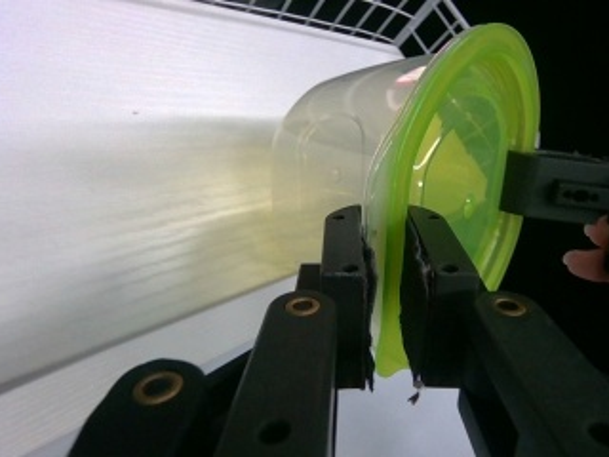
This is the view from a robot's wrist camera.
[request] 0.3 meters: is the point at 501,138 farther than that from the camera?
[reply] no
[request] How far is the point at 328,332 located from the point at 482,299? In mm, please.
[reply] Around 27 millimeters, point to point.
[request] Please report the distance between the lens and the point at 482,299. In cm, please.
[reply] I'd estimate 6.8 centimeters.
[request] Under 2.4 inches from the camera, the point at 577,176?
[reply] no
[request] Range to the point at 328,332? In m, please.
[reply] Around 0.063 meters.
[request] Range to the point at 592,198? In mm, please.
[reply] The point at 592,198 sits about 152 millimeters away.
